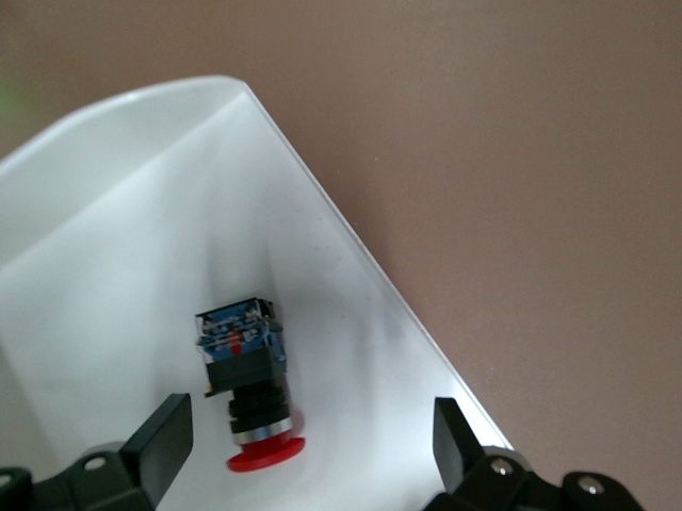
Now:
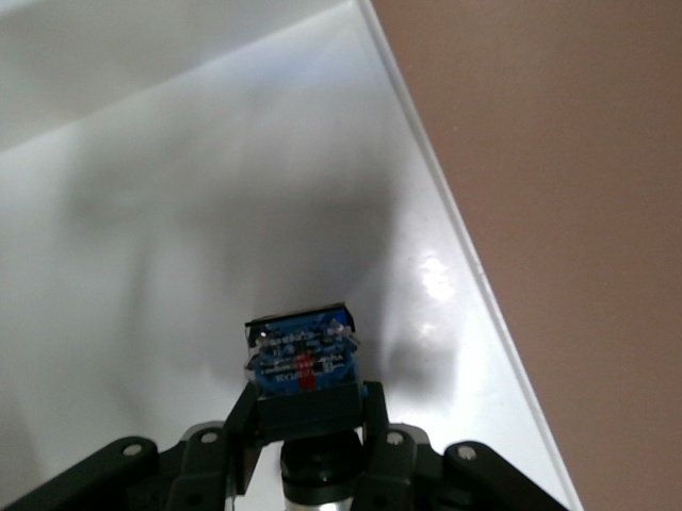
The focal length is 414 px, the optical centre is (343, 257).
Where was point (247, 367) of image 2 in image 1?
[198, 344]
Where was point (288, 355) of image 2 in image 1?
[223, 332]
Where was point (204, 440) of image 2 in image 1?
on the gripper
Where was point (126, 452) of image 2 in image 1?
on the gripper
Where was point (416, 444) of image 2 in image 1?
on the gripper
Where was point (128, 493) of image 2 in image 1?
on the gripper
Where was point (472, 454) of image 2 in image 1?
on the gripper
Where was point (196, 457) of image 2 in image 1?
on the gripper
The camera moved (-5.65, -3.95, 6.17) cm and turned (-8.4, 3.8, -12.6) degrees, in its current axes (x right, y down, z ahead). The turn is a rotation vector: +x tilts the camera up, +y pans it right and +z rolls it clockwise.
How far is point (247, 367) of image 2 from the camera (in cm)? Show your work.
In image 1: (198, 344)
Lens distortion: small
Corrected for the turn = (198, 344) rotated by (8.4, -3.8, 12.6) degrees = (160, 247)
Disparity in y = 247 − 367 = -120 px
Pixels from centre = 247 − 257 = -10 px
Depth = (focal length × move down − pixels from centre × move ahead) / disparity = (414 × (-3.95) − (-10) × 6.17) / (-120) = (-1635.3 − (-61.7)) / (-120) = -1573.6 / (-120) = 13.1 cm
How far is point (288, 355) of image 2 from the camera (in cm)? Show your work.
In image 1: (223, 332)
Lens distortion: small
Corrected for the turn = (223, 332) rotated by (8.4, -3.8, 12.6) degrees = (187, 241)
Disparity in y = 241 − 355 = -114 px
Pixels from centre = 241 − 257 = -16 px
Depth = (focal length × move down − pixels from centre × move ahead) / disparity = (414 × (-3.95) − (-16) × 6.17) / (-114) = (-1635.3 − (-98.72)) / (-114) = -1536.58 / (-114) = 13.5 cm
